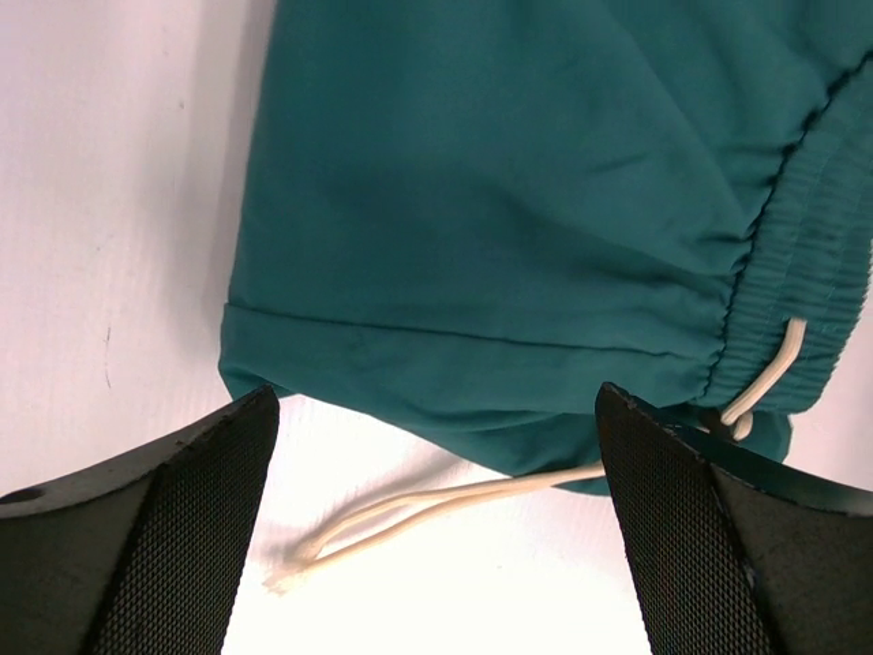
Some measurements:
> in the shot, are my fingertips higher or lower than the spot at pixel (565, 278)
lower
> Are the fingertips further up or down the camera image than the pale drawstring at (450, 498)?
up
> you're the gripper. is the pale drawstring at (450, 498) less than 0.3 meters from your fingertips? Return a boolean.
true
